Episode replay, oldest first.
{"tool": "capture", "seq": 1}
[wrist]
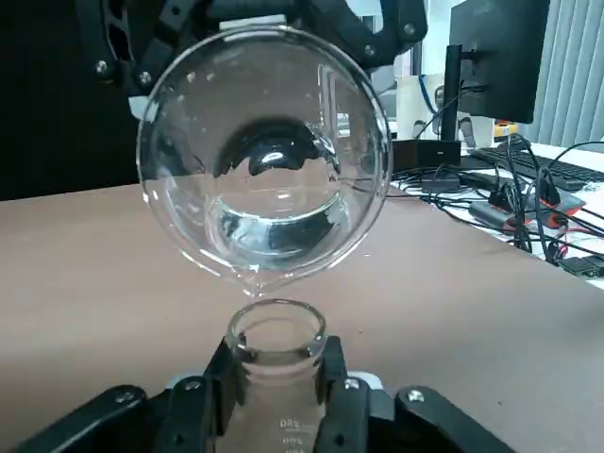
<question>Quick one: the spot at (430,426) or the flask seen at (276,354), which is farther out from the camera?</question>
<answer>the flask seen at (276,354)</answer>
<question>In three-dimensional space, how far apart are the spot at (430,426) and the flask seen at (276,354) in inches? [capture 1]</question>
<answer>approx. 2.1 inches</answer>
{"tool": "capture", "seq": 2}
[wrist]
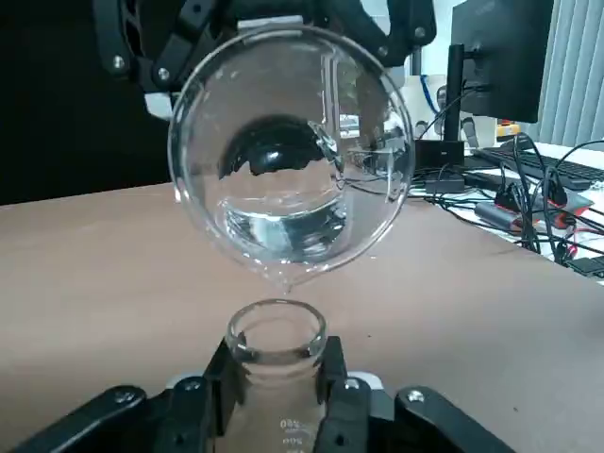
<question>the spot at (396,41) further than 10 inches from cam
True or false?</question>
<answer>false</answer>
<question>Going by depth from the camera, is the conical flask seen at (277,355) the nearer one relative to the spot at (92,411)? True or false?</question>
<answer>false</answer>
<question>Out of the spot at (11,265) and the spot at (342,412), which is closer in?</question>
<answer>the spot at (342,412)</answer>
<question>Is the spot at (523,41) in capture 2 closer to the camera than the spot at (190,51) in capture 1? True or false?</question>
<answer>false</answer>
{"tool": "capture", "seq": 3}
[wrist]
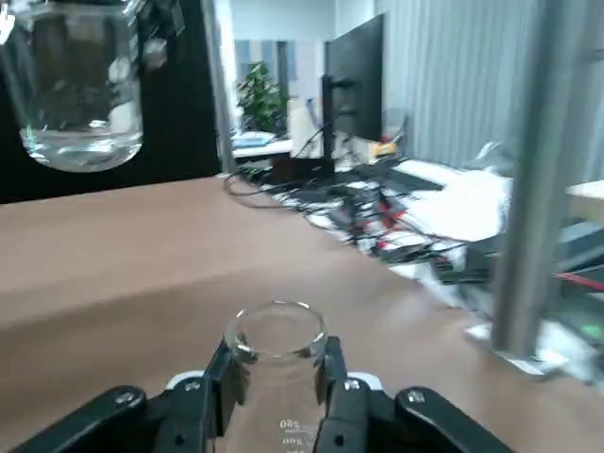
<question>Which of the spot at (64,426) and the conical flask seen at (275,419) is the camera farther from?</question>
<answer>the conical flask seen at (275,419)</answer>
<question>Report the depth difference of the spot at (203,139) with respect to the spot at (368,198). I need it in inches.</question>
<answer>approx. 18.7 inches</answer>
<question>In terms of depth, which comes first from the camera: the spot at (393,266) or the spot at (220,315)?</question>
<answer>the spot at (220,315)</answer>
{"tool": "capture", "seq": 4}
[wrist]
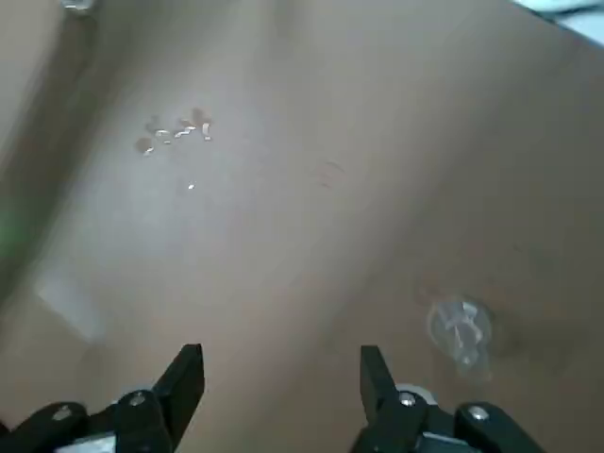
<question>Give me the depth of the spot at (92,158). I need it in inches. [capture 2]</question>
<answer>approx. 43.9 inches</answer>
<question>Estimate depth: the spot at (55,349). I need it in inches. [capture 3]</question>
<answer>approx. 16.3 inches</answer>
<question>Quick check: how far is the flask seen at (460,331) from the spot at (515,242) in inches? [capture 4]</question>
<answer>approx. 5.9 inches</answer>
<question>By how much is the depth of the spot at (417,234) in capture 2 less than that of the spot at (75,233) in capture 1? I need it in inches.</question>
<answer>5.5 inches</answer>
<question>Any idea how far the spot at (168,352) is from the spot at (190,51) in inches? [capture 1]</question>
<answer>approx. 12.2 inches</answer>
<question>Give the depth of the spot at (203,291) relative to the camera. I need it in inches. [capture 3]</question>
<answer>approx. 20.9 inches</answer>
